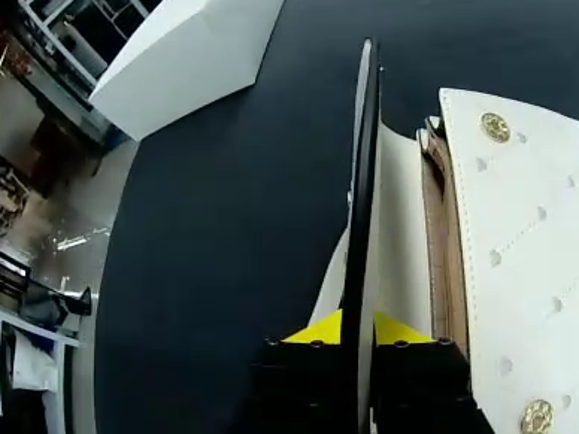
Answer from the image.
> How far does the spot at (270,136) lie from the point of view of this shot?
Around 36.7 centimetres
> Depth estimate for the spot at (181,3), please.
Around 44.8 centimetres
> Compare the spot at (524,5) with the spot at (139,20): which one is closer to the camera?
The spot at (524,5)
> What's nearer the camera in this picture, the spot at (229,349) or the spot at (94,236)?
The spot at (229,349)
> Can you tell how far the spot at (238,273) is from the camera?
Around 30.4 centimetres
